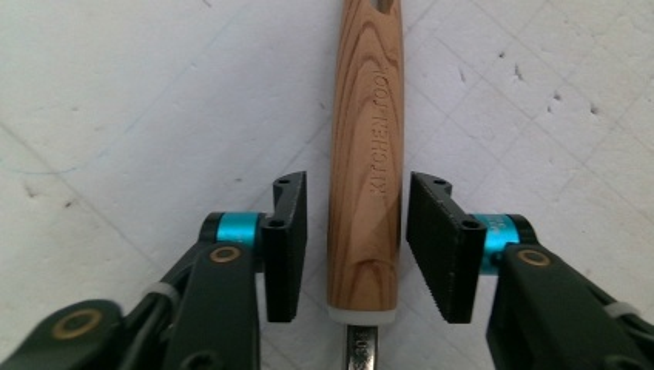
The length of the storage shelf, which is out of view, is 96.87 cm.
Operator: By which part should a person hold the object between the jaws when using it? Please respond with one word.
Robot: Handle
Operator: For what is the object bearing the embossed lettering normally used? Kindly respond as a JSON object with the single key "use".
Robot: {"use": "preparing or serving food"}
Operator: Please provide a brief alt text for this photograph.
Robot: Wood-grained utensil handle between black gripper jaws
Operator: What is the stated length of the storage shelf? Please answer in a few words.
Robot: 96.87 cm
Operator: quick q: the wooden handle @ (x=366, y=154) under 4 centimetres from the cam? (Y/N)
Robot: N
